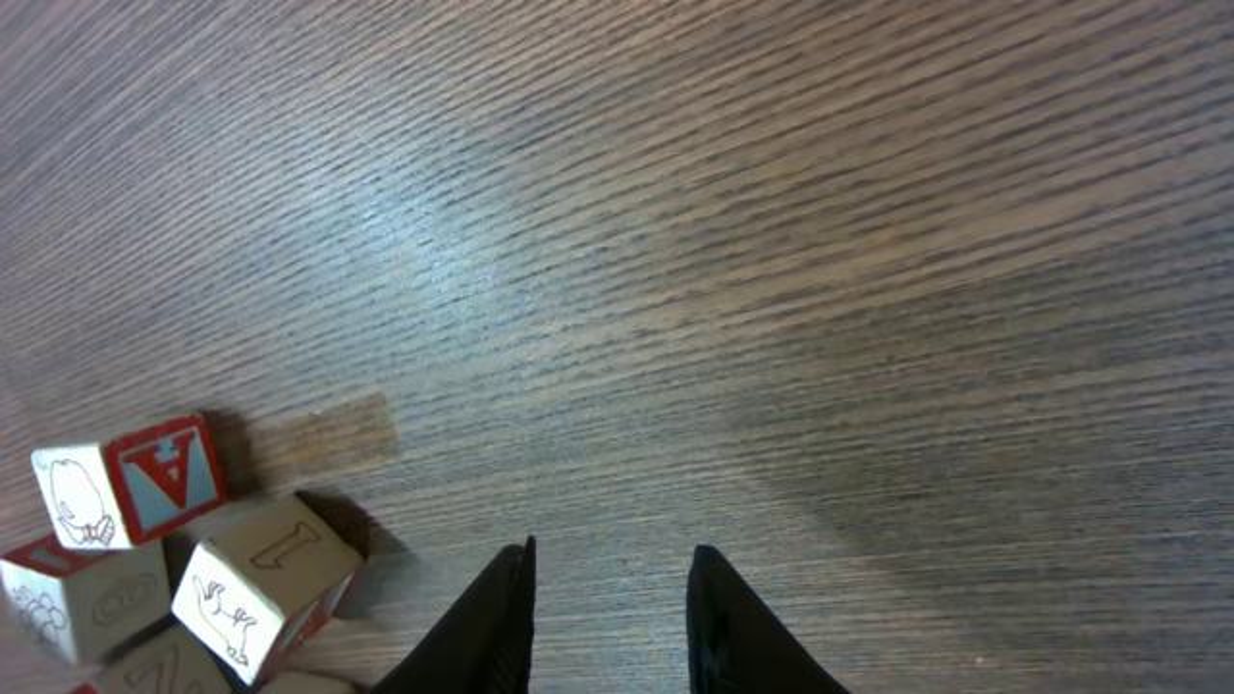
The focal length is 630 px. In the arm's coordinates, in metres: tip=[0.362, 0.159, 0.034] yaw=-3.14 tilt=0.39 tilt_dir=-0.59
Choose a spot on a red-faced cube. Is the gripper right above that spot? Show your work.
Red-faced cube: at (130, 484)
Where the gripper would land: (677, 464)
Error right in the picture ≈ -0.140 m
Error up in the picture ≈ -0.018 m
Picture right, in the arm's axes = (cos(yaw), sin(yaw)) = (cos(-3.14), sin(-3.14)) = (-1.000, -0.002)
Picture up, in the arm's axes = (-sin(yaw), cos(yaw)) = (0.002, -1.000)
Move = error right × picture right + error up × picture up = -0.140 × (-1.000, -0.002) + (-0.018) × (0.002, -1.000) = (0.140, 0.018) m
Target = tip + move = (0.362, 0.159) + (0.140, 0.018) = (0.502, 0.177) m
Distance to move = √(0.140² + 0.018²) = 0.141 m
Lined up (within 0.02 m)? 0.141 ≥ 0.02, so no
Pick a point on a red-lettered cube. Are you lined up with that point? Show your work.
Red-lettered cube: at (272, 569)
Where the gripper would land: (677, 464)
Error right in the picture ≈ -0.097 m
Error up in the picture ≈ -0.035 m
Picture right, in the arm's axes = (cos(yaw), sin(yaw)) = (cos(-3.14), sin(-3.14)) = (-1.000, -0.002)
Picture up, in the arm's axes = (-sin(yaw), cos(yaw)) = (0.002, -1.000)
Move = error right × picture right + error up × picture up = -0.097 × (-1.000, -0.002) + (-0.035) × (0.002, -1.000) = (0.097, 0.035) m
Target = tip + move = (0.362, 0.159) + (0.097, 0.035) = (0.459, 0.194) m
Distance to move = √(0.097² + 0.035²) = 0.103 m
Lined up (within 0.02 m)? 0.103 ≥ 0.02, so no
